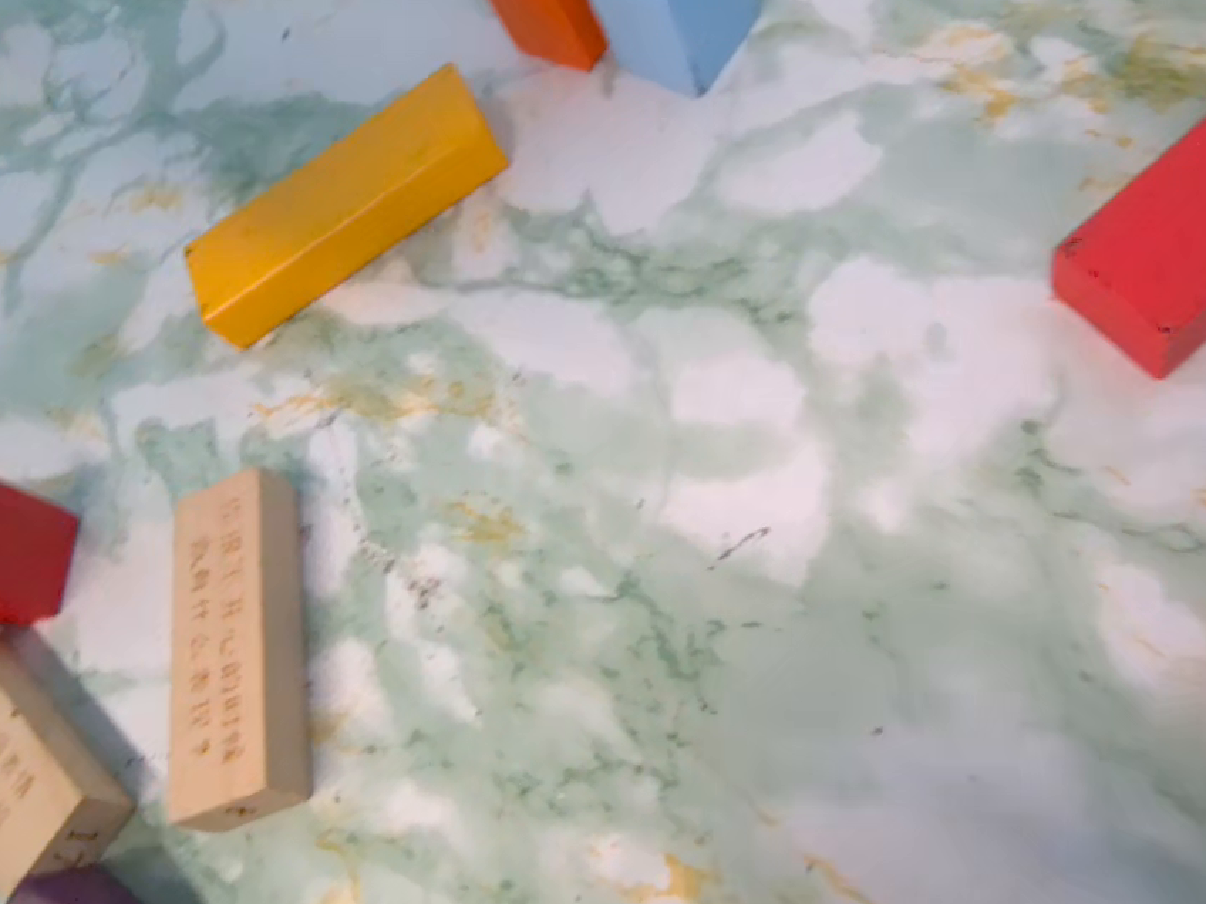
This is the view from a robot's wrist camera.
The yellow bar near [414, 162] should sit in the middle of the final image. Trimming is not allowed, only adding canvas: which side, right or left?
left

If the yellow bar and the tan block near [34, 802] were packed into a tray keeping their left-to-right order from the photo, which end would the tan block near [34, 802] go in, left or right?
left

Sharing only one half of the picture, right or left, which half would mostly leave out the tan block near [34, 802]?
right

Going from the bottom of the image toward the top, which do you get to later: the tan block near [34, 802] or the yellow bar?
the yellow bar

